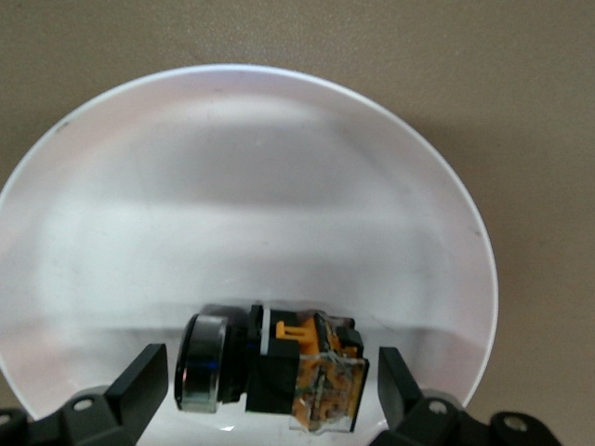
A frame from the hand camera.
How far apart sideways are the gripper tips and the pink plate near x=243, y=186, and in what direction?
My estimate is 0.4 inches to the left.
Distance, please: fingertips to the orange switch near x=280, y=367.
Around 1.6 inches to the orange switch near x=280, y=367.
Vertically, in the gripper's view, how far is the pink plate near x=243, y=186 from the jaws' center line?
I'd say 3.0 inches up.
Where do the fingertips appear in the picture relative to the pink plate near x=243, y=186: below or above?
The fingertips appear below the pink plate near x=243, y=186 in the picture.
